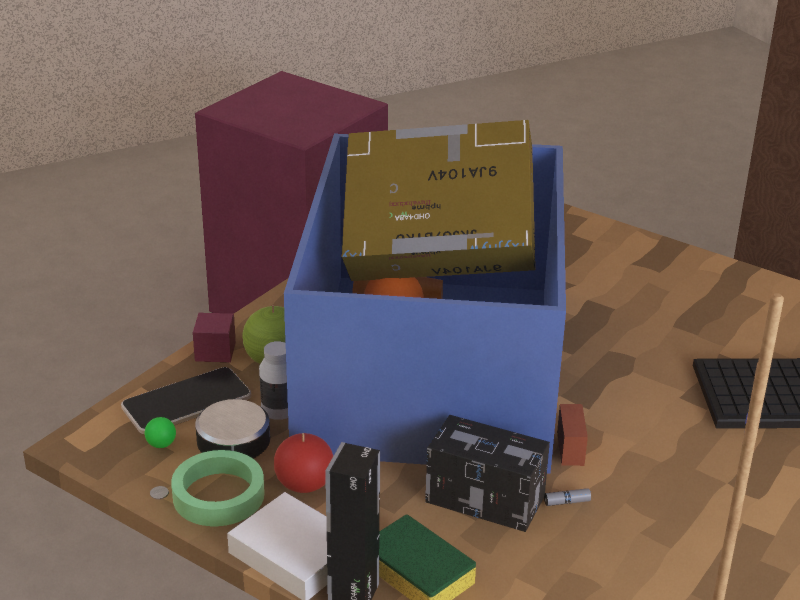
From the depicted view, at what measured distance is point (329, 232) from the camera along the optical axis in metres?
1.717

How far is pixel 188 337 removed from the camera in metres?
3.310

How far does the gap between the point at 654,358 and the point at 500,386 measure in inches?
13.24

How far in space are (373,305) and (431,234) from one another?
15.9 centimetres

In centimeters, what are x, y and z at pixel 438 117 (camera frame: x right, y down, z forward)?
(12.7, -60.3, 442.7)

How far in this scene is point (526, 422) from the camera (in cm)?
149.2

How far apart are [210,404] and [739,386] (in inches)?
25.48

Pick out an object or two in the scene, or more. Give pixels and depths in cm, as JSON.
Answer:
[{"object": "sponge", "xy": [422, 562], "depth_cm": 135.9}, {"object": "phone", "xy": [185, 398], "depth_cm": 162.3}]

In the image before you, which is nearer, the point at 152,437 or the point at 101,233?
the point at 152,437

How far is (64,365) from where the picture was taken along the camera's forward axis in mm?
3201

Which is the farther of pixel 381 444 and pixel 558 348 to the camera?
pixel 381 444

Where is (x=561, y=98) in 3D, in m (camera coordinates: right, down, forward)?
(0.551, -0.687, 4.573)

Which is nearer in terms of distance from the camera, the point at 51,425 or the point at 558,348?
the point at 558,348

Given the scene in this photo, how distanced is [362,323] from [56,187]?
2.733 m

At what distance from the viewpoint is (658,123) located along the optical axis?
4.414 meters

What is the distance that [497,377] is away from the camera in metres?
1.463

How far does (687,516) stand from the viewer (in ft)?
4.818

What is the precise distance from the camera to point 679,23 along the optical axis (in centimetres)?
504.2
